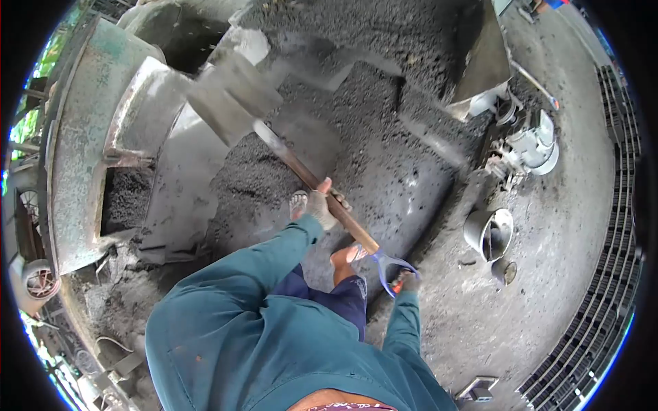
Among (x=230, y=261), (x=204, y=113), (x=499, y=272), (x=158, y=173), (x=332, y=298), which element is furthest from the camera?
(x=499, y=272)

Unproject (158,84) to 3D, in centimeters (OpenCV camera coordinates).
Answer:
(-62.0, -45.5, 48.6)

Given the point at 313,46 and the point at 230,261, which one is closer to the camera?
the point at 230,261

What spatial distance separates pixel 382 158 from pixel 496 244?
0.837 m

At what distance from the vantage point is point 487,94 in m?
0.698

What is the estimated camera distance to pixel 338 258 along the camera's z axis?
1169 mm

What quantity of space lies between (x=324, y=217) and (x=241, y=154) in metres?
0.893

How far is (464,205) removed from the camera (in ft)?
3.201

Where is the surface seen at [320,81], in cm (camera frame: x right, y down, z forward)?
(-3.5, -76.6, 112.4)

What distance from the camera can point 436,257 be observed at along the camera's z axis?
1.003m

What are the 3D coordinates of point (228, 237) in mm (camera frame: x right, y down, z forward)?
(-705, 217, 1393)

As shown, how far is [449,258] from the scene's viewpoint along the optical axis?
0.999 metres

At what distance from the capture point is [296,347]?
0.629ft

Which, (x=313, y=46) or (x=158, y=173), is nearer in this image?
(x=158, y=173)

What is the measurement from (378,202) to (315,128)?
585 mm

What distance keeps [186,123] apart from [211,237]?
0.854 m

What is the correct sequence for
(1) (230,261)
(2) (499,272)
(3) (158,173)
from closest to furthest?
(1) (230,261)
(3) (158,173)
(2) (499,272)

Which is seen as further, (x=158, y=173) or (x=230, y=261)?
(x=158, y=173)

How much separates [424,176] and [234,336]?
1261mm

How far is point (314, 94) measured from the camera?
3.937ft

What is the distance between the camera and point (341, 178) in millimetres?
1250

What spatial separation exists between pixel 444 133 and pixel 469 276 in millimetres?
863

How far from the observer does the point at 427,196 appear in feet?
3.853
